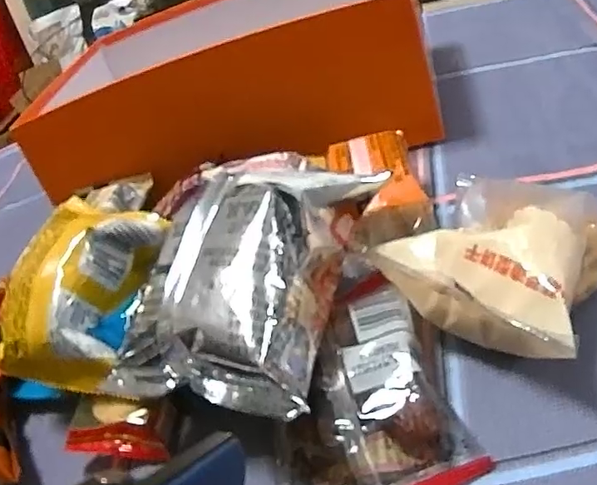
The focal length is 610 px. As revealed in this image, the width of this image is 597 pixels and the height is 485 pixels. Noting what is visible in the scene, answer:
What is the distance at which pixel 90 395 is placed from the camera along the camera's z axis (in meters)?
0.276

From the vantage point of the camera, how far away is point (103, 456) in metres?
0.276

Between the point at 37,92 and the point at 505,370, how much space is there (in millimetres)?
1759

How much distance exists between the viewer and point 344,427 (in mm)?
220

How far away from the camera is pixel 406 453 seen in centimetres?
20.8

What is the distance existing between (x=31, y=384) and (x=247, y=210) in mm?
177

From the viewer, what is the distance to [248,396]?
0.667 feet

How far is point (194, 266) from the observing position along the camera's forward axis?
0.738 feet

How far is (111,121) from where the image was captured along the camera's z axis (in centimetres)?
38.8

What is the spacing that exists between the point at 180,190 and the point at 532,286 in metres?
0.227

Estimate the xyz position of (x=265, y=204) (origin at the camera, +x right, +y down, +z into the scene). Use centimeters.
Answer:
(-1.2, -1.4, 22.5)

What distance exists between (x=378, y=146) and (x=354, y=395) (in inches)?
5.67

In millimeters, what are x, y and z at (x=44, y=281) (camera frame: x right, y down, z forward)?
(-116, 15, 265)

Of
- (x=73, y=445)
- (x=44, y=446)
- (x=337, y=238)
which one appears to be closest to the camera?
(x=337, y=238)

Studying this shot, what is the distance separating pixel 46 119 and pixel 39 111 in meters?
0.049

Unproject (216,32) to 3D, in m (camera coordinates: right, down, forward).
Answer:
(-0.076, -0.178, 0.512)

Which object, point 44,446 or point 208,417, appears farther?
point 44,446

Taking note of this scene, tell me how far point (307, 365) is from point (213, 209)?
72mm

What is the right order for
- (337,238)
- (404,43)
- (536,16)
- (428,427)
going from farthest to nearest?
(536,16)
(404,43)
(337,238)
(428,427)

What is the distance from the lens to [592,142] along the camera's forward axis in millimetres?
325

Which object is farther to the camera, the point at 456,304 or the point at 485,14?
the point at 485,14

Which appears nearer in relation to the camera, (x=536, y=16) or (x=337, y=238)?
(x=337, y=238)

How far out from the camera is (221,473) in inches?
4.71
